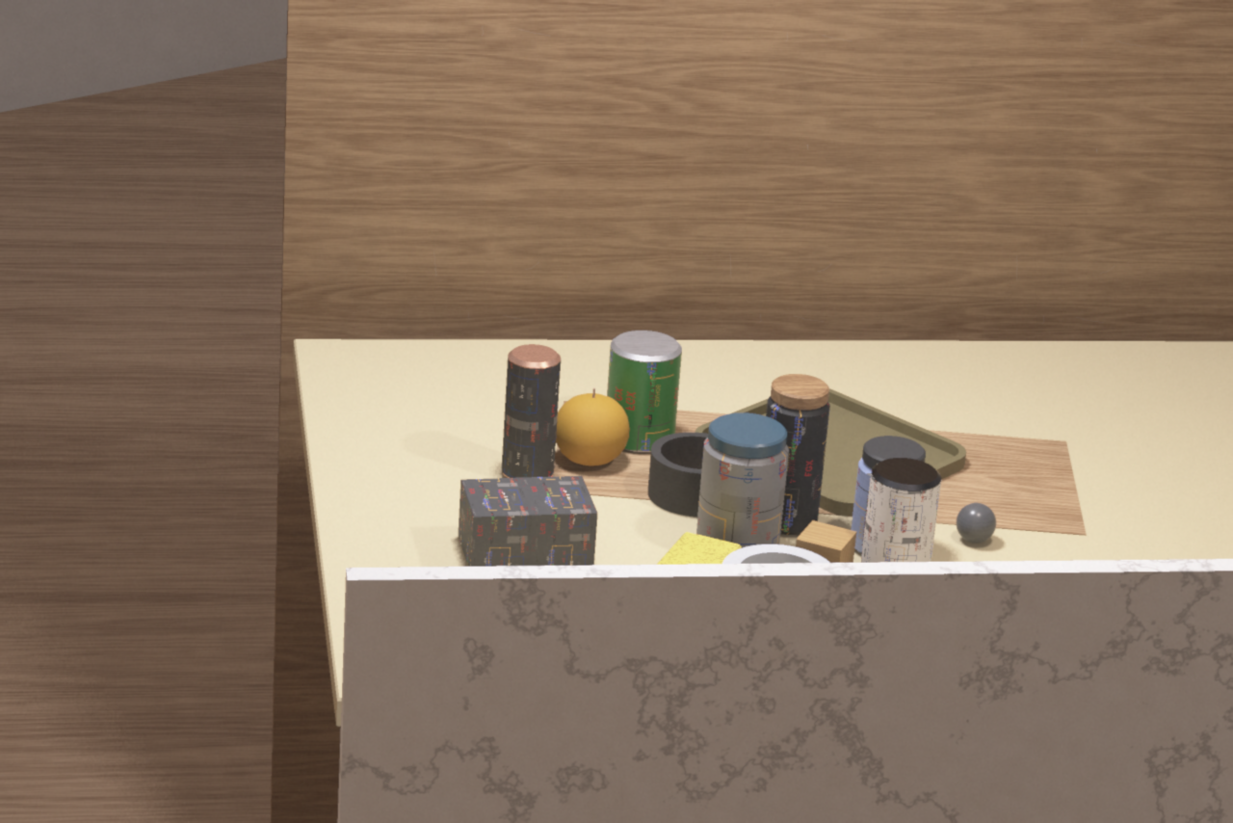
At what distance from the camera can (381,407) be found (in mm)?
3116

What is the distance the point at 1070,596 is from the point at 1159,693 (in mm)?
129

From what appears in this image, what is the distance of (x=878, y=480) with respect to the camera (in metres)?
2.761

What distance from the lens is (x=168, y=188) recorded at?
19.411 feet

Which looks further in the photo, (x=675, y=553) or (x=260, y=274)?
(x=260, y=274)

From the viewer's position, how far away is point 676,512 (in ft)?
9.617

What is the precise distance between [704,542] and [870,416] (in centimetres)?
41.4

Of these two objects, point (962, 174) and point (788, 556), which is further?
point (962, 174)

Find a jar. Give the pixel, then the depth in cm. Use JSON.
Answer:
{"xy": [803, 444], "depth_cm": 285.9}

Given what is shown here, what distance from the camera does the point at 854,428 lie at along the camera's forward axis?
3.137m

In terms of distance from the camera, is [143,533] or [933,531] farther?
[143,533]

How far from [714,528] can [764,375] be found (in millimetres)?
454

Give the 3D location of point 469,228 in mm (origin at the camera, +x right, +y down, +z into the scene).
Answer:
(-164, -204, 3310)

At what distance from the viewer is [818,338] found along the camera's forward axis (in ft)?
11.259

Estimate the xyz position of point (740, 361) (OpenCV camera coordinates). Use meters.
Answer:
(0.138, -0.055, 3.286)

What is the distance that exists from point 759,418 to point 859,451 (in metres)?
0.267

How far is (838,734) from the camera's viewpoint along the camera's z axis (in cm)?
242.5

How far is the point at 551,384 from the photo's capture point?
2.927 metres
